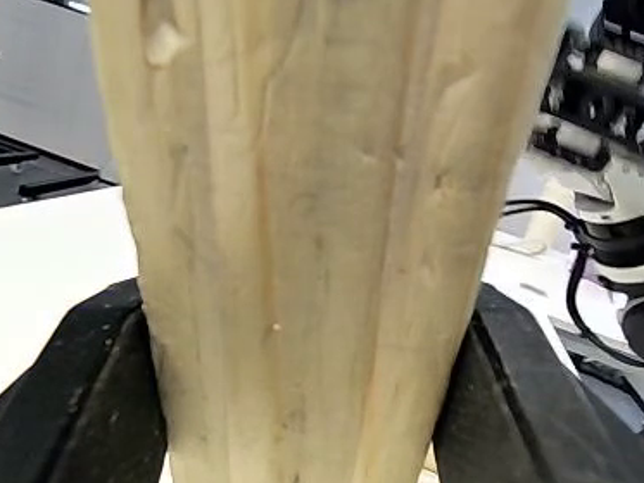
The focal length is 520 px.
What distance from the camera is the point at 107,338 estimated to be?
6.7 cm

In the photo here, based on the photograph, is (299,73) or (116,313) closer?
(299,73)

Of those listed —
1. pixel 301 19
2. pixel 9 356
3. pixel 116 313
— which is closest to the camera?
pixel 301 19

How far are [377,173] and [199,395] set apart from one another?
0.040m

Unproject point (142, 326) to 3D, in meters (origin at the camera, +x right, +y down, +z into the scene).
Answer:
(-0.025, 0.012, 0.071)

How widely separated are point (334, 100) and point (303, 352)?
0.103ft

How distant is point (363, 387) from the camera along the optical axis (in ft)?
0.224

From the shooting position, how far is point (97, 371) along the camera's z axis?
6.2cm

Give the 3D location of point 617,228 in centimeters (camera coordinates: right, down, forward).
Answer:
(20.2, -0.9, 36.2)

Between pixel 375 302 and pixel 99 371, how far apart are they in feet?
0.112

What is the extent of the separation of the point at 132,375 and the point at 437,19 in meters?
0.056

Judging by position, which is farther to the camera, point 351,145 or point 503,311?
point 503,311

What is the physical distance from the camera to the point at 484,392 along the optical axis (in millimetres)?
64

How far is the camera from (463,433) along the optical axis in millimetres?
69

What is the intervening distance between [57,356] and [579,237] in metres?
0.398

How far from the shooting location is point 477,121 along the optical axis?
5.4 centimetres

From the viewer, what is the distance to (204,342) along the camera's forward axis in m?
0.067

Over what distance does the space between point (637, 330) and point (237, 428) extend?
43.7 centimetres

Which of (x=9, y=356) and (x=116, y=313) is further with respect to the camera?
(x=9, y=356)

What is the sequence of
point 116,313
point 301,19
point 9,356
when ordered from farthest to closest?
point 9,356, point 116,313, point 301,19

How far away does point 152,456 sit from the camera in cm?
7.5

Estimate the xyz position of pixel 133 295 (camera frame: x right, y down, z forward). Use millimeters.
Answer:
(-28, 8, 76)

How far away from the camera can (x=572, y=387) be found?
0.204 ft
